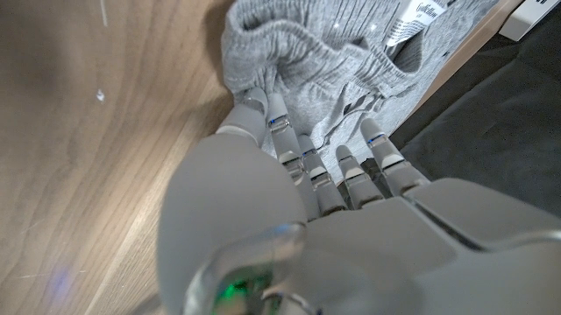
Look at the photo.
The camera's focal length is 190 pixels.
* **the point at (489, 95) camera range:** 49.9 centimeters
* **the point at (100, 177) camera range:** 12.4 centimeters
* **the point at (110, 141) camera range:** 11.2 centimeters
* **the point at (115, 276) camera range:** 22.0 centimeters
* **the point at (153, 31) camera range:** 8.7 centimeters
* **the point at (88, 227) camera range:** 14.8 centimeters
